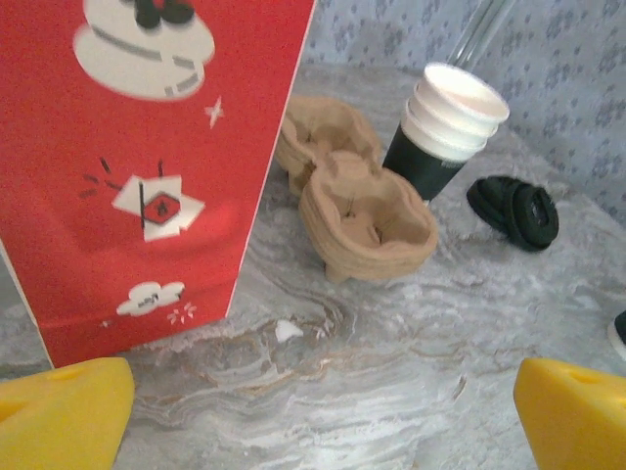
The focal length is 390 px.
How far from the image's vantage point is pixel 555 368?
0.081 metres

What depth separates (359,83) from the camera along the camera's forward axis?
24.91 inches

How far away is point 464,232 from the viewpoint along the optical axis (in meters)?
0.451

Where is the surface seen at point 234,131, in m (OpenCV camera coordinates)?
(-0.035, -0.043, 0.161)

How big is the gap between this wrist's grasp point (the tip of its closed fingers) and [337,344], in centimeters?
21.6

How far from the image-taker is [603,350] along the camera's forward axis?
0.394m

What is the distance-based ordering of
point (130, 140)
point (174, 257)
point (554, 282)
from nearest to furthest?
1. point (130, 140)
2. point (174, 257)
3. point (554, 282)

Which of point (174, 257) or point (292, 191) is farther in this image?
point (292, 191)

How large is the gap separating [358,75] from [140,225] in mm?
570

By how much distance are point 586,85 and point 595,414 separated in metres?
0.783

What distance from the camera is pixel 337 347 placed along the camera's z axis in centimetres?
30.0

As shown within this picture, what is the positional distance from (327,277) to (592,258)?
38.9 centimetres

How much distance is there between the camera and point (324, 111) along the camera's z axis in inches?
16.14

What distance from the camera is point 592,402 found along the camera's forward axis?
0.223 ft

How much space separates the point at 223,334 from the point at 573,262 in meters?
0.444

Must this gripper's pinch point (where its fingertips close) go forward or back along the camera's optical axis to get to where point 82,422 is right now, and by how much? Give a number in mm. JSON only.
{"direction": "back", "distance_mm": 17}

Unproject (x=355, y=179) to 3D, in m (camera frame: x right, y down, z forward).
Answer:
(0.034, -0.050, 0.344)

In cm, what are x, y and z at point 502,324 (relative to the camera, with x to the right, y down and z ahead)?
(18.0, 8.7, 37.2)

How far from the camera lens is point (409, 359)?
0.313 m

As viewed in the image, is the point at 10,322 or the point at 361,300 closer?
the point at 10,322

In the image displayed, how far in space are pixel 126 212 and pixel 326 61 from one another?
603mm

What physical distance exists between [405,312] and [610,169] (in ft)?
1.822

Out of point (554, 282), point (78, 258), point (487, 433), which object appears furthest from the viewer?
point (554, 282)

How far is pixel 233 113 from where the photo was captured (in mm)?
154

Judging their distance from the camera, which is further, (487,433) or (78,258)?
(487,433)

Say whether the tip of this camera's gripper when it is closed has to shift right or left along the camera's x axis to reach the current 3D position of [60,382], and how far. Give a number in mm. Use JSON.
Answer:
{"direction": "left", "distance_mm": 53}

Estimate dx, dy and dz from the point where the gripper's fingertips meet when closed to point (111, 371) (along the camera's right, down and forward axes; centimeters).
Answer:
(-4.8, -0.4, -0.7)
